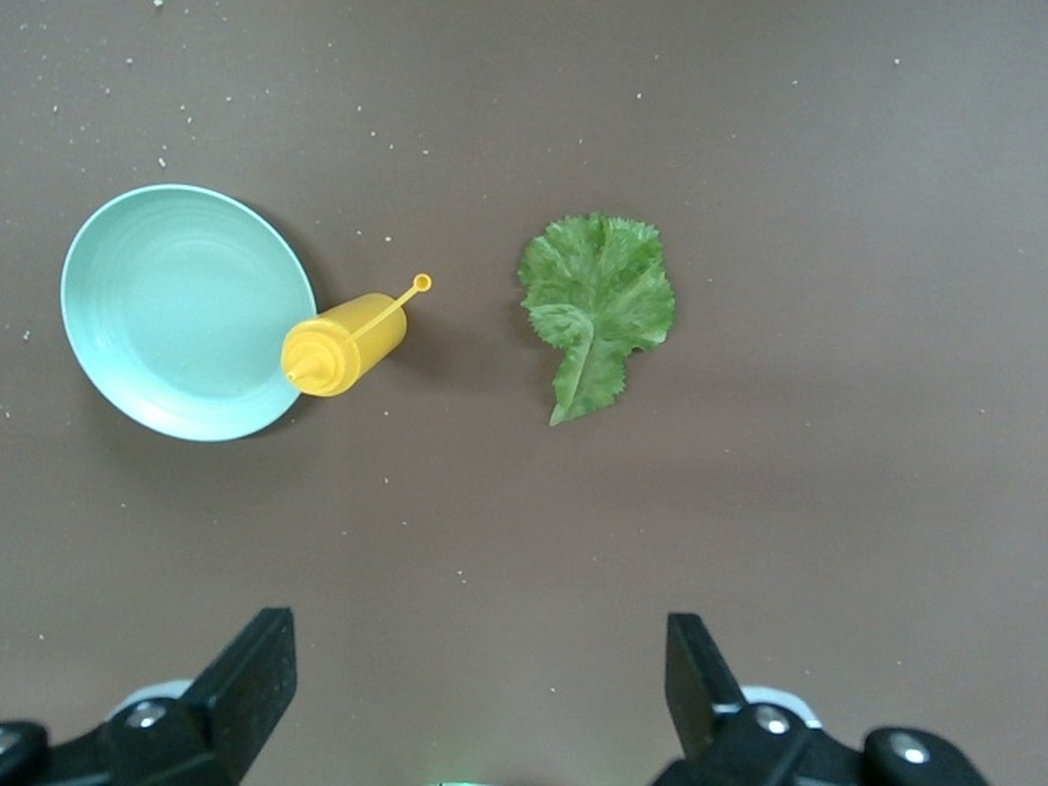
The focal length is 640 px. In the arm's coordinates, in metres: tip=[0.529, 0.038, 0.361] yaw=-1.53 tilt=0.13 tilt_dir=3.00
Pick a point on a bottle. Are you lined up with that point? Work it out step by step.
Bottle: at (347, 343)
Where the gripper would land: (520, 362)
Error right in the picture ≈ -0.096 m
Error up in the picture ≈ 0.040 m
Picture right, in the arm's axes = (cos(yaw), sin(yaw)) = (cos(-1.53), sin(-1.53)) = (0.041, -0.999)
Picture up, in the arm's axes = (-sin(yaw), cos(yaw)) = (0.999, 0.041)
Move = error right × picture right + error up × picture up = -0.096 × (0.041, -0.999) + 0.040 × (0.999, 0.041) = (0.036, 0.098) m
Target = tip + move = (0.529, 0.038) + (0.036, 0.098) = (0.565, 0.136) m
Length of the move = √(0.036² + 0.098²) = 0.104 m
Lined up (within 0.02 m)? 0.104 ≥ 0.02, so no
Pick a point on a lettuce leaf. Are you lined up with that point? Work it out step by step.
Lettuce leaf: at (596, 307)
Where the gripper would land: (520, 362)
Error right in the picture ≈ 0.060 m
Error up in the picture ≈ 0.046 m
Picture right, in the arm's axes = (cos(yaw), sin(yaw)) = (cos(-1.53), sin(-1.53)) = (0.041, -0.999)
Picture up, in the arm's axes = (-sin(yaw), cos(yaw)) = (0.999, 0.041)
Move = error right × picture right + error up × picture up = 0.060 × (0.041, -0.999) + 0.046 × (0.999, 0.041) = (0.048, -0.058) m
Target = tip + move = (0.529, 0.038) + (0.048, -0.058) = (0.577, -0.020) m
Length of the move = √(0.048² + (-0.058)²) = 0.075 m
Lined up (within 0.02 m)? 0.075 ≥ 0.02, so no
